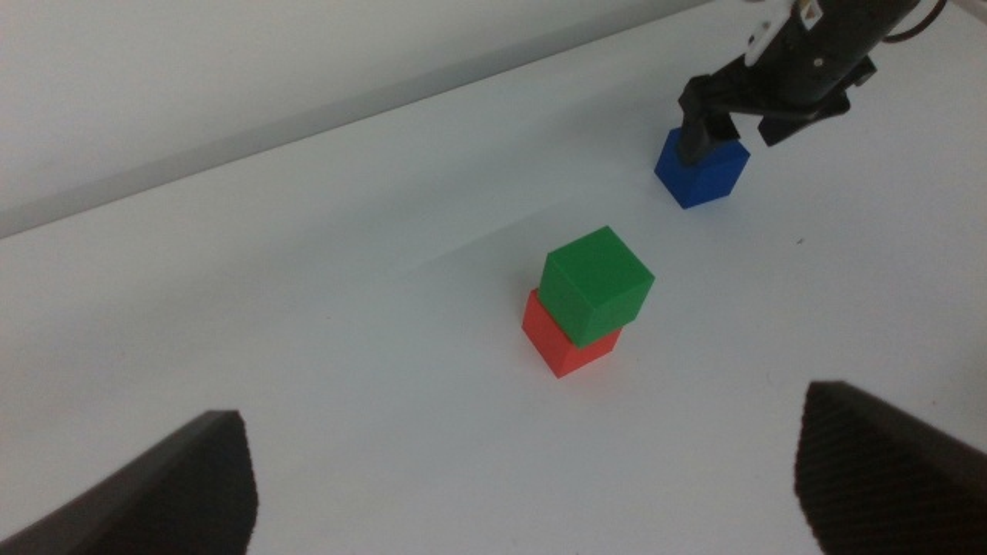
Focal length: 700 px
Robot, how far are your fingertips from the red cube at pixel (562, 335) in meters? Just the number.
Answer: 0.348
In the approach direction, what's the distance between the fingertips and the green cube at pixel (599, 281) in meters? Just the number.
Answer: 0.298
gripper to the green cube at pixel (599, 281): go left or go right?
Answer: right
